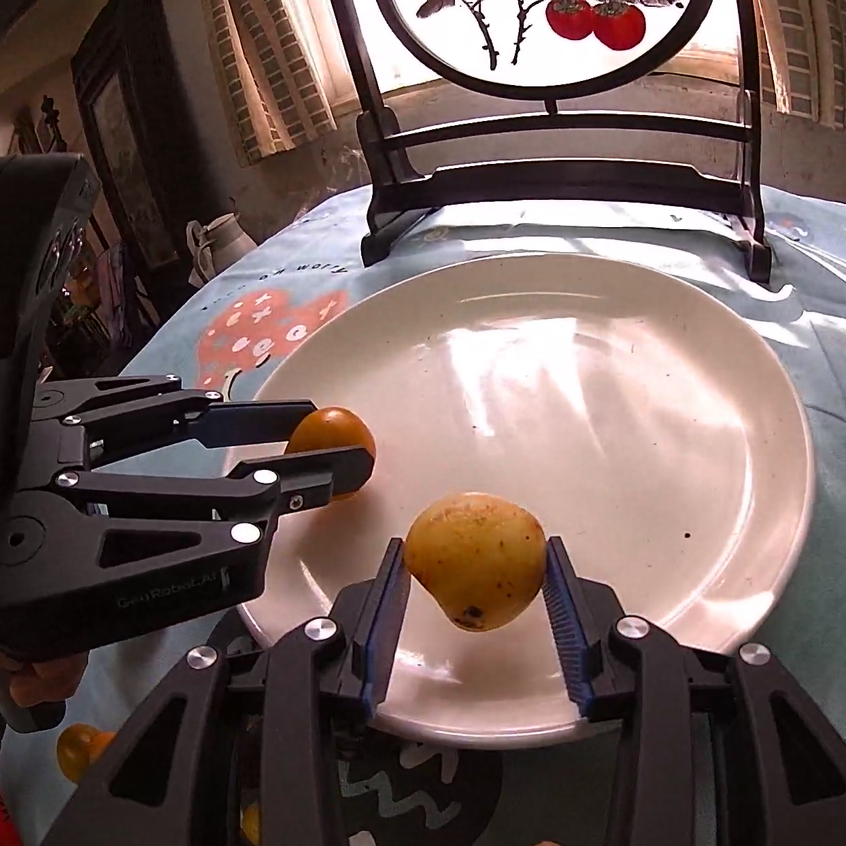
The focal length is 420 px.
The estimated width of the speckled yellow fruit near (x=475, y=579) is 3 cm.
The segment joining the black wooden stand near (x=553, y=177) and the round orange fruit near (x=332, y=429) has a length of 31 cm.
Of the pair the black wooden stand near (x=553, y=177) and the speckled yellow fruit near (x=475, y=579), the one farther out is the black wooden stand.
Of the round orange fruit near (x=332, y=429) and the white plate near (x=587, y=409), nearest the camera position is the round orange fruit.
